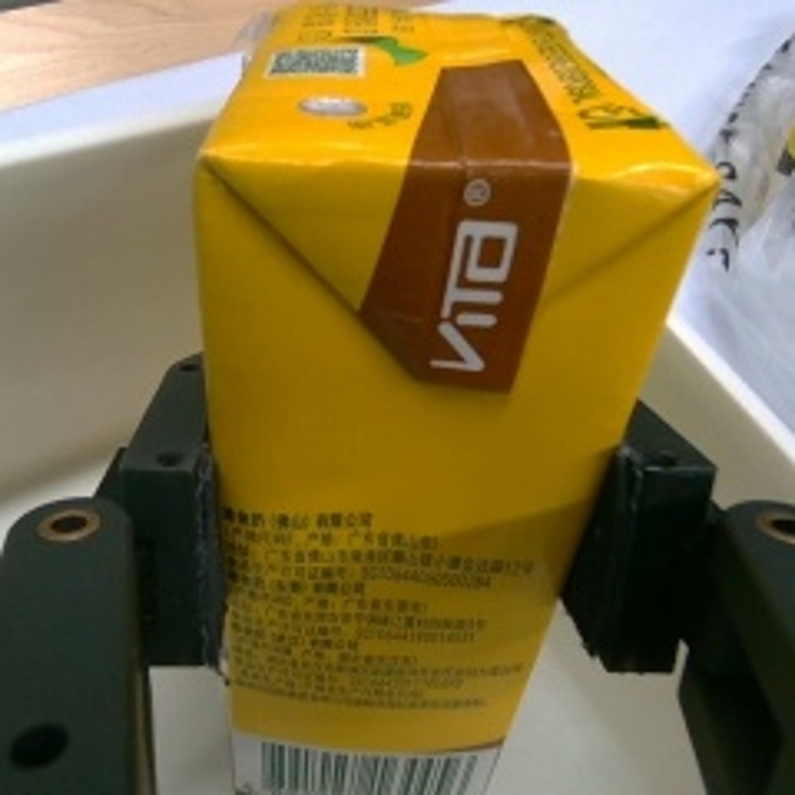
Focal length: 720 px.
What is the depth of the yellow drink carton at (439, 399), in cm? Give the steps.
Actual size: about 4.4 cm
Endpoints: (207, 399), (637, 399)
Size in the image = 637 - 207 = 430 px
Distance from the camera = focal length * actual size / size in the image = 720 * 4.4 / 430 = 7.4 cm
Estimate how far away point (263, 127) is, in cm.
6.4
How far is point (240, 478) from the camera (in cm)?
7.9
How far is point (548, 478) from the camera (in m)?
0.077
